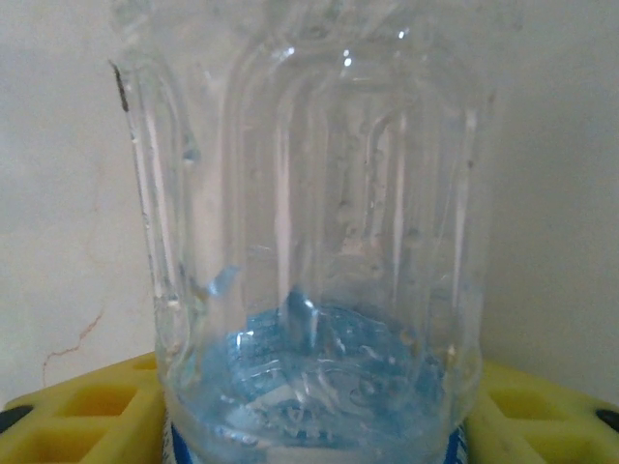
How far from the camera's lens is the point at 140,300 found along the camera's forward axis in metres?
0.151

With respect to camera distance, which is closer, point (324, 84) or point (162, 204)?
point (324, 84)

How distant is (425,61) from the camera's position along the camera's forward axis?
0.088 m

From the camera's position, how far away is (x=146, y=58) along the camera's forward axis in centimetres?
12.4

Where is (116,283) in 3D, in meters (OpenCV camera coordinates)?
(-0.079, 0.021, 0.156)

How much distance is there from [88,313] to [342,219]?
134 millimetres

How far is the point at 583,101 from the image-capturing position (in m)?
0.074

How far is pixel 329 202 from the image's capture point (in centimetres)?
10.2

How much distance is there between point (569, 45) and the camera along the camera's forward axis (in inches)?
2.90

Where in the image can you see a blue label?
(333, 365)

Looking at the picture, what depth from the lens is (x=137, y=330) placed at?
0.155 meters

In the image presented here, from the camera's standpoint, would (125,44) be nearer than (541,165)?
No

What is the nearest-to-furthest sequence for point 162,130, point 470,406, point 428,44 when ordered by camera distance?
point 470,406 → point 428,44 → point 162,130

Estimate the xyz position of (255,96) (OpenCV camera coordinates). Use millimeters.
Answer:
(-14, -37, 105)

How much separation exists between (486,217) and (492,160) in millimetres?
13

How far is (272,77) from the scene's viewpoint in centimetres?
10.2

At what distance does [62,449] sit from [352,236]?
7.4 cm

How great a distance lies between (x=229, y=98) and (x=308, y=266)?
0.053 metres
